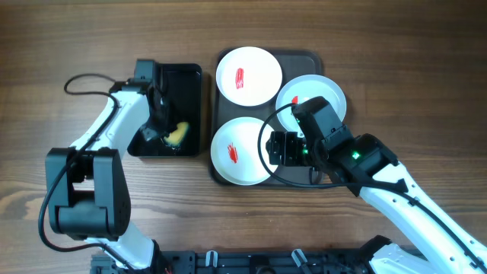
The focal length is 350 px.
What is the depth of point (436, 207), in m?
0.451
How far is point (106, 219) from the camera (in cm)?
46.3
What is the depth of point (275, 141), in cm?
67.0
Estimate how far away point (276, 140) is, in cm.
67.0
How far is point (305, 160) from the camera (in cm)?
64.8
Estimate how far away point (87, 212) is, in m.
0.464
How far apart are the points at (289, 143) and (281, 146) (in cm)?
2.2
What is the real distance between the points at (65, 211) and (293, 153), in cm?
39.2
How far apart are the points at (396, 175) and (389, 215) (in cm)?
5.7
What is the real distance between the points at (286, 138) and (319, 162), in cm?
8.7
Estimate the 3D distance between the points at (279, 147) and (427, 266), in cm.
31.7
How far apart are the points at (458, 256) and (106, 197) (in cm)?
44.5
